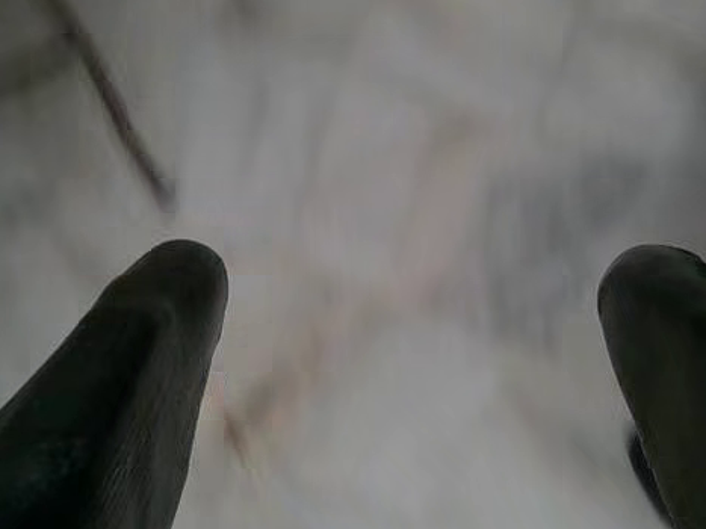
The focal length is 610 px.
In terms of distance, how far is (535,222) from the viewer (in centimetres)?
68.0

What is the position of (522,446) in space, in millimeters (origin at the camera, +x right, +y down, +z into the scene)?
(174, 186, 620)

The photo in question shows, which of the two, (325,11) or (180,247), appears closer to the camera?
(180,247)

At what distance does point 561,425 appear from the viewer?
0.61 meters

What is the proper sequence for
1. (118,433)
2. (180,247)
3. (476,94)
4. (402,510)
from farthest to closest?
(476,94)
(402,510)
(180,247)
(118,433)

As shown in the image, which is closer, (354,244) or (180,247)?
(180,247)

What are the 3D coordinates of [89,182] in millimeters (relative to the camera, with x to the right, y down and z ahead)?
(-365, -114, 854)

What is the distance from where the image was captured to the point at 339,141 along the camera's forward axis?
30.58 inches

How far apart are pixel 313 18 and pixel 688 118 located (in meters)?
0.49

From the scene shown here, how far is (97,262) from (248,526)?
39.3 cm

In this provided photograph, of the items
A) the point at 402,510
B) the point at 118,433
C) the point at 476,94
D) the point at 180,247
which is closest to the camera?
the point at 118,433

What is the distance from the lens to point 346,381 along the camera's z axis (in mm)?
707

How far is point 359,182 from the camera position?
0.76 m

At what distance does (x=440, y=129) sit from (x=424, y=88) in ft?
0.20

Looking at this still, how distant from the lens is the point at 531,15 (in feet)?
2.45

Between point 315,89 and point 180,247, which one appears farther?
point 315,89

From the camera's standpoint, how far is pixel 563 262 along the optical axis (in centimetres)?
65.4

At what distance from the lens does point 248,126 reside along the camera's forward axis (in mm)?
811

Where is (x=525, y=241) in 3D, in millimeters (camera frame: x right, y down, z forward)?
(194, -26, 676)

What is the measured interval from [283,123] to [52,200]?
351 mm

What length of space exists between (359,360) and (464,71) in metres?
0.38

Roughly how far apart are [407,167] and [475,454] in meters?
0.34

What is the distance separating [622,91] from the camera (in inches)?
28.05
